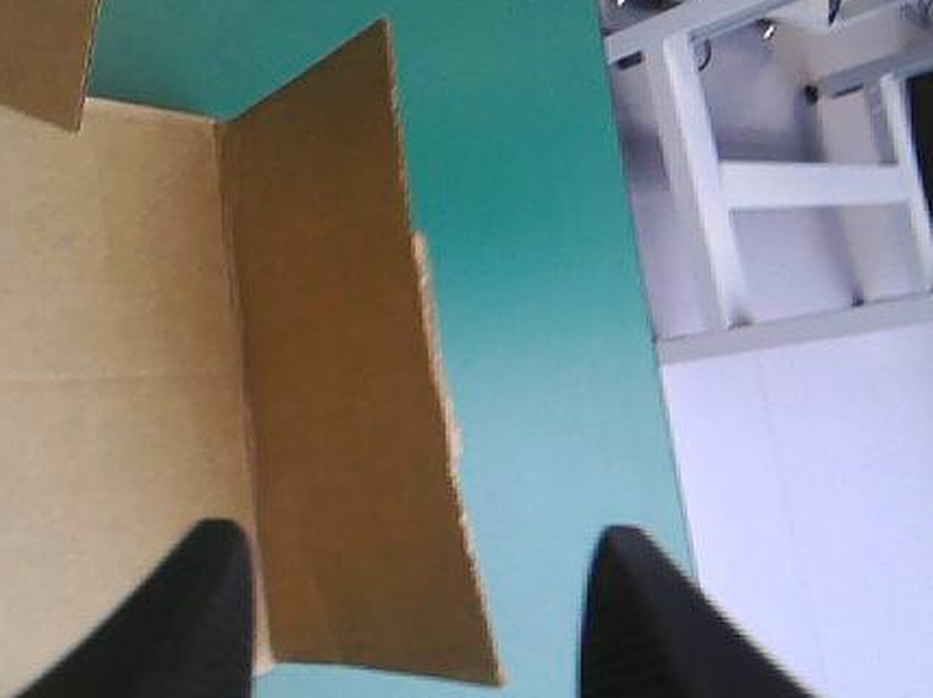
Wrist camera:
(1) Do you need to move left to be aligned with the box located at <22, 346>?
Solution: Yes
(2) Along the line the hand is pointing, how far ahead of the fingertips does the box located at <22, 346> lie (centimeters)? A rough figure will do.
Solution: 17 centimetres
